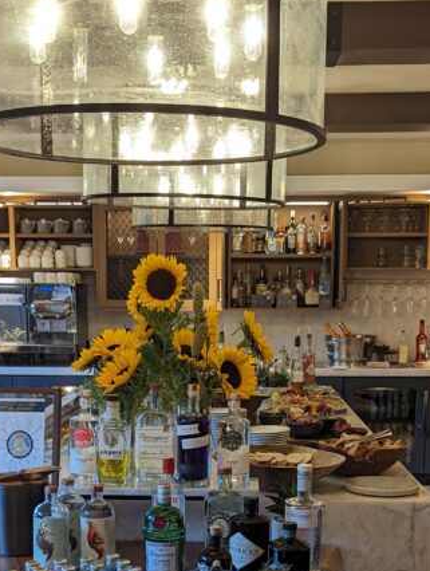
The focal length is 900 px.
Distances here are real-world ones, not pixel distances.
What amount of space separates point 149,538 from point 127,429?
791 millimetres

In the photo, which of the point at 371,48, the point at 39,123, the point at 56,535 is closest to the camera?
the point at 39,123

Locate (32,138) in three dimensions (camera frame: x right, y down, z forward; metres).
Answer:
(-0.34, -0.27, 1.75)

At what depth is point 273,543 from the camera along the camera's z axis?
2.08 metres

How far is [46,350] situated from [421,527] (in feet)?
18.3

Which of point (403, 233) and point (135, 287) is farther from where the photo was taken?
point (403, 233)

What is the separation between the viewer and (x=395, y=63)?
419 centimetres

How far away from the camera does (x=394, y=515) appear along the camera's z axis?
2862 mm

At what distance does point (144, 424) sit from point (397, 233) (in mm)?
5565

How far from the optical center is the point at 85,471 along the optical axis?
285cm

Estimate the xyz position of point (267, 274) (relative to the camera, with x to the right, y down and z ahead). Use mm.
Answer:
(466, -83, 8239)

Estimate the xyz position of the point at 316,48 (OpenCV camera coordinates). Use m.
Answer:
(0.16, -0.37, 1.53)

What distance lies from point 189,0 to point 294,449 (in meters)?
2.25

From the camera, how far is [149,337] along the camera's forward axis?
3023mm

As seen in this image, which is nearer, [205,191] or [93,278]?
[205,191]

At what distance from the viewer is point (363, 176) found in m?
7.88

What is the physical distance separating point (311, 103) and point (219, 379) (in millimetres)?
1851

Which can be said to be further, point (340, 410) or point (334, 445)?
point (340, 410)

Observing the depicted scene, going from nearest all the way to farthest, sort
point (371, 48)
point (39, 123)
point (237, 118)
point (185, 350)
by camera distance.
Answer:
1. point (237, 118)
2. point (39, 123)
3. point (185, 350)
4. point (371, 48)

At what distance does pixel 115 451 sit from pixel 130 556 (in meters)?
0.40

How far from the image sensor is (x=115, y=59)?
1.37 m

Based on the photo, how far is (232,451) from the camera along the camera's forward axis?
110 inches

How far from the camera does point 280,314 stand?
27.2 ft
